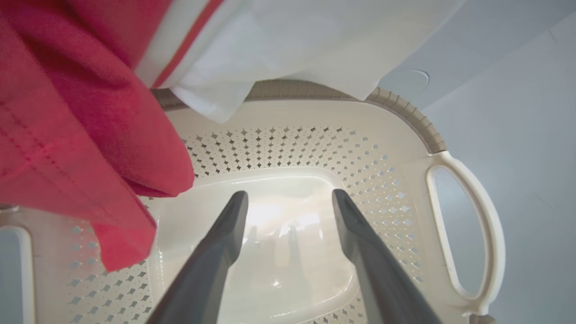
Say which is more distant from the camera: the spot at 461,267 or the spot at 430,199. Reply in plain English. Farther: the spot at 461,267
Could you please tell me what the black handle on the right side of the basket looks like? The handle on the right side of the basket is actually off-white, not black, and it forms a rounded loop.
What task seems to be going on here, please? The gripper seems to be handling laundry, either putting cloth items into a basket or taking them out.
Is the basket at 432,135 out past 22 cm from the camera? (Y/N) N
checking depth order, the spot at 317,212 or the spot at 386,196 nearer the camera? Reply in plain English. Should be the spot at 386,196.
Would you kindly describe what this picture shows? A gripper with two dark fingers is held over an off-white plastic basket with a perforated pattern, with red and white fabric hanging over its edge.
